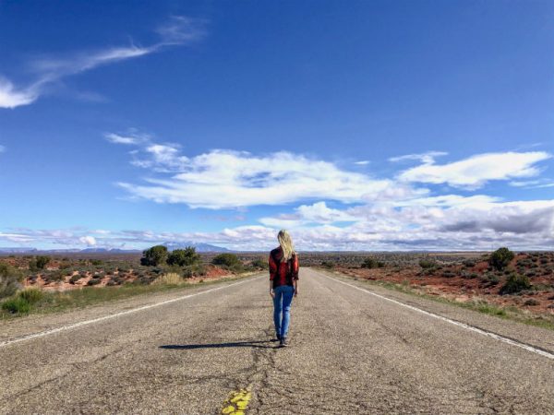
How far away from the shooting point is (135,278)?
40.6m

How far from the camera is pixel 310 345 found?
761 cm

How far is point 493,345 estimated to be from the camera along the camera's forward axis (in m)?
7.82

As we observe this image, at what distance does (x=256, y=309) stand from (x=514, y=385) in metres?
8.76

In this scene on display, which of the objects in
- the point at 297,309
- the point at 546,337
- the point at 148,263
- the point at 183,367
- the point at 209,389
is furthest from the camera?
the point at 148,263

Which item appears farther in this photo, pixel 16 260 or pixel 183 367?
pixel 16 260

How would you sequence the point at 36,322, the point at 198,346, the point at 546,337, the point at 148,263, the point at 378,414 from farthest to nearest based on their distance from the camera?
the point at 148,263
the point at 36,322
the point at 546,337
the point at 198,346
the point at 378,414

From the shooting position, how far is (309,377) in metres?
5.55

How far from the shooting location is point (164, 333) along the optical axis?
8.85 m

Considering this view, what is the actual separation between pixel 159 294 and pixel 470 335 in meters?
16.0

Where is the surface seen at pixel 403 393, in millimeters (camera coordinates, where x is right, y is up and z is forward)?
(1473, -2174, 4914)

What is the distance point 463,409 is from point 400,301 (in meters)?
13.3

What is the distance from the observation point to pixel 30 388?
200 inches

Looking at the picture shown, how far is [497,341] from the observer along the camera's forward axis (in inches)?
324

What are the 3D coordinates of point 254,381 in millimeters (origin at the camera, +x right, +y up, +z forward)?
(-289, -2222, 5367)

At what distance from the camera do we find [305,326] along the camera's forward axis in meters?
9.85

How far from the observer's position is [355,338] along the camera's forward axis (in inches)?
324

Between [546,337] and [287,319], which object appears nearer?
[287,319]

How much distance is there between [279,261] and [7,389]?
4.41 meters

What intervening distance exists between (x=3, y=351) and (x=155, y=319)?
4.12 m

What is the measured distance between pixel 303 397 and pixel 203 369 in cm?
176

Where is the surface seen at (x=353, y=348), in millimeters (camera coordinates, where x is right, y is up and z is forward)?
(1335, -2467, 7367)
